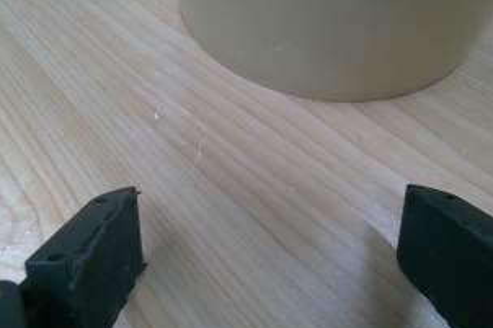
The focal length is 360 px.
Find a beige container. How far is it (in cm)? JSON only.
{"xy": [335, 43], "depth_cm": 11.1}
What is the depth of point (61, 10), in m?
0.160
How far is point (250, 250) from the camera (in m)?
0.105
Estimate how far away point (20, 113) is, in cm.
13.0
